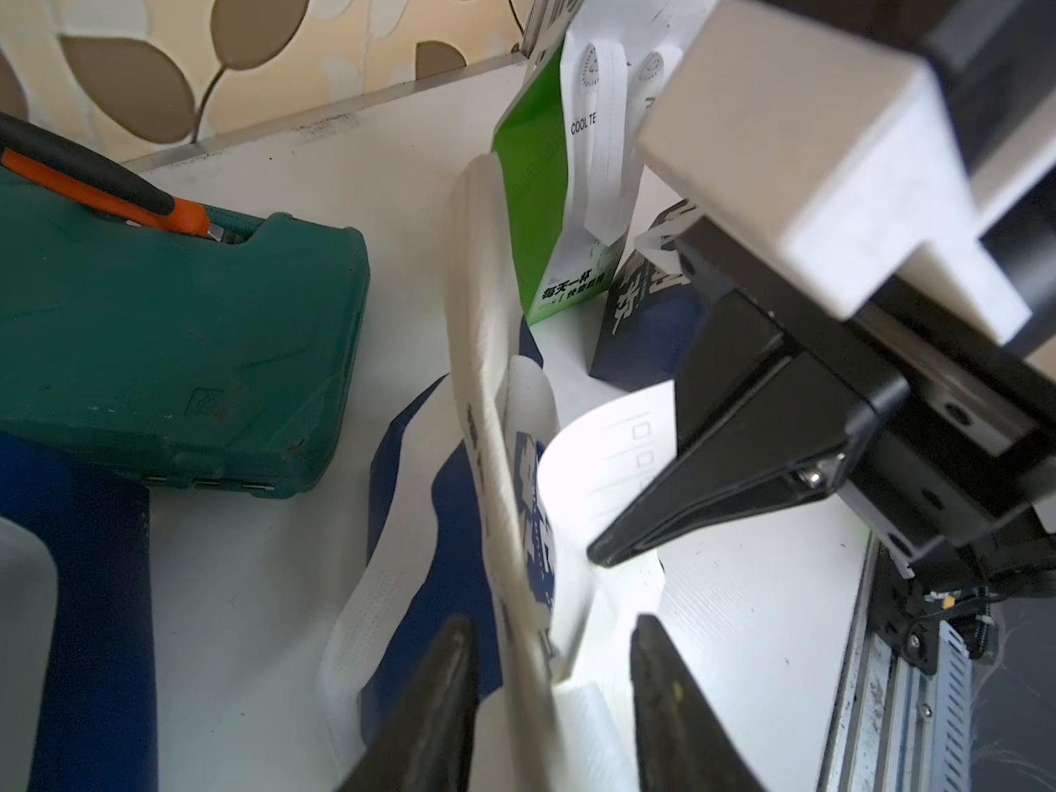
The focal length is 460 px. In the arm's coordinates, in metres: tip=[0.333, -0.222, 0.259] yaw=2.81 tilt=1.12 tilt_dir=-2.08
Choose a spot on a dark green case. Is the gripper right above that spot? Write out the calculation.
Dark green case: pixel (153, 350)
Spot straight below the gripper: (418, 697)
Gap right in the picture ≈ -0.184 m
Gap up in the picture ≈ 0.153 m
Picture right, in the arm's axes = (cos(yaw), sin(yaw)) = (cos(2.81), sin(2.81)) = (-0.946, 0.326)
Picture up, in the arm's axes = (-sin(yaw), cos(yaw)) = (-0.326, -0.946)
Move = gap right × picture right + gap up × picture up = -0.184 × (-0.946, 0.326) + 0.153 × (-0.326, -0.946) = (0.124, -0.205) m
Target = tip + move = (0.333, -0.222) + (0.124, -0.205) = (0.457, -0.427) m
Distance to move = √(0.124² + (-0.205)²) = 0.240 m
Lined up (within 0.02 m)? 0.240 ≥ 0.02, so no
